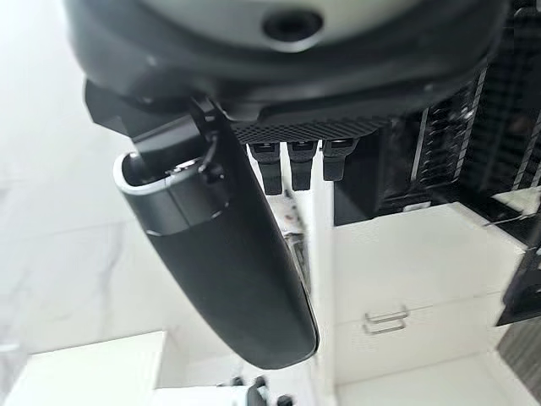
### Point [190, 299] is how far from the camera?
73 mm

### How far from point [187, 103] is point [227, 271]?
42 mm

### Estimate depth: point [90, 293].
960 mm

